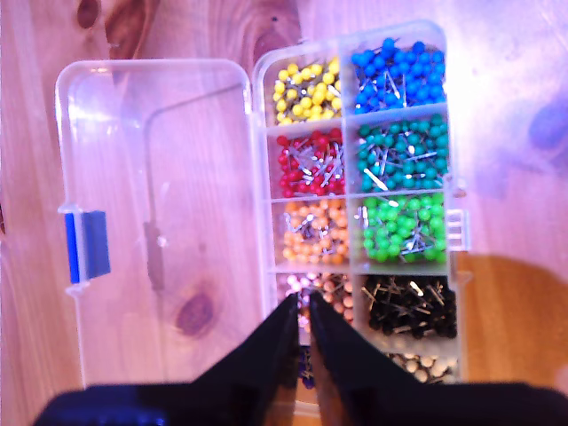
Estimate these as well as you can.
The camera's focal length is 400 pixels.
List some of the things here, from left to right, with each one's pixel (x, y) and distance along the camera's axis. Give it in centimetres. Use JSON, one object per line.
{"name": "clear plastic compartment box", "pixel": [177, 156], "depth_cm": 17.6}
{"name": "green push pin", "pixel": [364, 130], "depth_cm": 13.6}
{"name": "green push pin", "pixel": [371, 202], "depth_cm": 13.7}
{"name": "green push pin", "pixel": [382, 256], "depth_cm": 13.5}
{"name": "green push pin", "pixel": [389, 141], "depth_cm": 13.4}
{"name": "green push pin", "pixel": [391, 227], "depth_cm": 13.3}
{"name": "green push pin", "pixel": [393, 250], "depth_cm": 13.2}
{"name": "green push pin", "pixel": [414, 204], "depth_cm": 12.9}
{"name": "green push pin", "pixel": [424, 215], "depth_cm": 12.8}
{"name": "green push pin", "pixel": [426, 201], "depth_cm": 12.8}
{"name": "green push pin", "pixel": [430, 254], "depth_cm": 12.9}
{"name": "green push pin", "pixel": [436, 120], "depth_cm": 12.7}
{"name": "green push pin", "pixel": [436, 223], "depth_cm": 12.7}
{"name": "green push pin", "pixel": [436, 209], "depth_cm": 12.7}
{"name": "green push pin", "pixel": [437, 198], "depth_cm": 12.8}

